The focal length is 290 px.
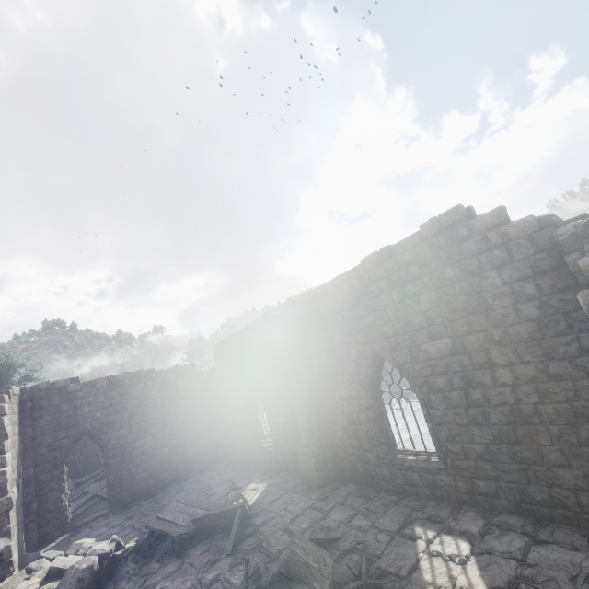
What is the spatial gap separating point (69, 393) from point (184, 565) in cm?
1112

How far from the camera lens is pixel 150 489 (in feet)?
51.8

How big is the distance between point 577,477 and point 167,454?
58.2 feet

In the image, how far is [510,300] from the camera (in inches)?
251

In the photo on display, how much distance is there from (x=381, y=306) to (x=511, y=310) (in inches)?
125

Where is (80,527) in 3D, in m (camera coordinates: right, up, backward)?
(-9.88, -10.77, -13.60)

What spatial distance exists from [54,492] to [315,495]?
12.5 m

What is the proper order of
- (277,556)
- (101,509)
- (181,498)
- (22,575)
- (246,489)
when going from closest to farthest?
1. (277,556)
2. (22,575)
3. (181,498)
4. (246,489)
5. (101,509)

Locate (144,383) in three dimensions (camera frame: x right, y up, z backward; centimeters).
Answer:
(-878, -521, -1728)

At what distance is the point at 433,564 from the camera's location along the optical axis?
5891 mm

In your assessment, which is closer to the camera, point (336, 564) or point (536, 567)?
point (536, 567)

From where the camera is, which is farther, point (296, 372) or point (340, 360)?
point (296, 372)

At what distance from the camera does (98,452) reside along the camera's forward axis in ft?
73.5

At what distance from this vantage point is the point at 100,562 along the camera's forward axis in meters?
8.95

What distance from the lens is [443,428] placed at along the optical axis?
761 centimetres

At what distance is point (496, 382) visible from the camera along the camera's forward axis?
664 centimetres

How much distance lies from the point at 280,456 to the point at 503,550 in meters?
9.50

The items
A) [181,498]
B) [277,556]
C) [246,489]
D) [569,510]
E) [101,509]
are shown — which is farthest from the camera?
[101,509]

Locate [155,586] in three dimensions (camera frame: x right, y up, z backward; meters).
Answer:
(-3.70, -7.75, -7.81)

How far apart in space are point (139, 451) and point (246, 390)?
694 centimetres

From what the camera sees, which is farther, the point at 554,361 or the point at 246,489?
the point at 246,489

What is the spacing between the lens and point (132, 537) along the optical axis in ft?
37.3

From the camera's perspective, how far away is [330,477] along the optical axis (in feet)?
35.2
